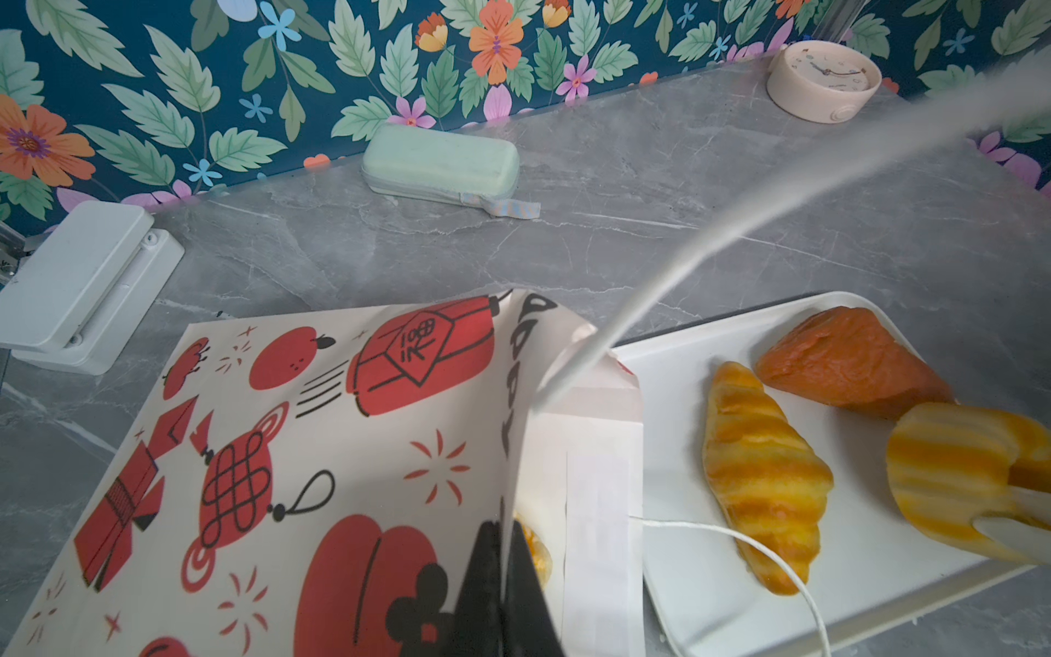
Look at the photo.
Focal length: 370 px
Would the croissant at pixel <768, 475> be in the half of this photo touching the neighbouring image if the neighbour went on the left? no
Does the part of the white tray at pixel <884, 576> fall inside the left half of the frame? no
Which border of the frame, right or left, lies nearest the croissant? right
